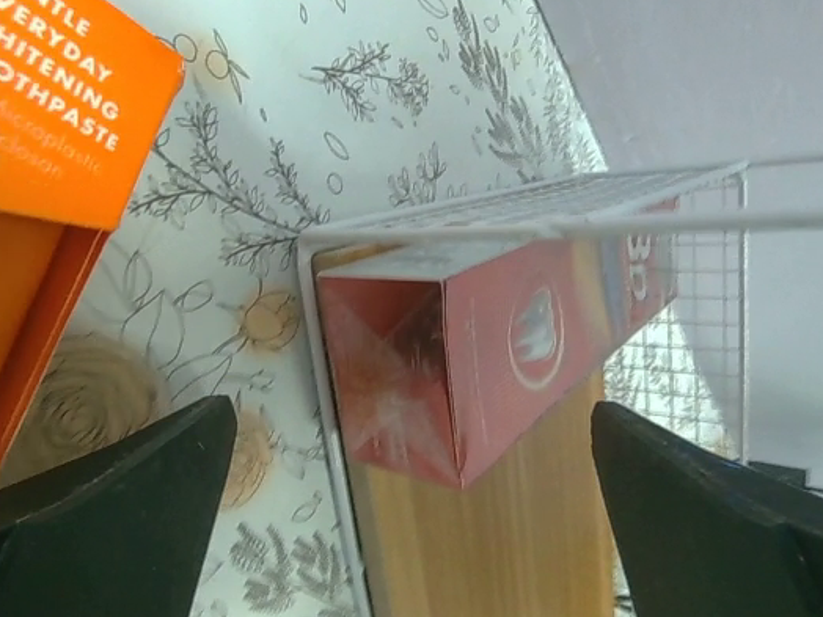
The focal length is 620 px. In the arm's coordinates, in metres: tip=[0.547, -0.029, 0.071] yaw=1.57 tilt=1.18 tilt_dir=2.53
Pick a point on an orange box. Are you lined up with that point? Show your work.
Orange box: pixel (49, 91)
Going straight down, the gripper lands at: (280, 400)
Error right in the image ~ -0.079 m
Error up in the image ~ 0.056 m
Image right, in the arm's axes = (cos(yaw), sin(yaw)) = (cos(1.57), sin(1.57)) = (0.001, 1.000)
Image up, in the arm's axes = (-sin(yaw), cos(yaw)) = (-1.000, 0.001)
Move = error right * image right + error up * image up = -0.079 * (0.001, 1.000) + 0.056 * (-1.000, 0.001) = (-0.056, -0.079) m
New position = tip + move = (0.547, -0.029) + (-0.056, -0.079) = (0.491, -0.108) m
Distance to move = sqrt((-0.056)**2 + (-0.079)**2) = 0.097 m
Lined up (within 0.02 m)? 0.097 >= 0.02, so no
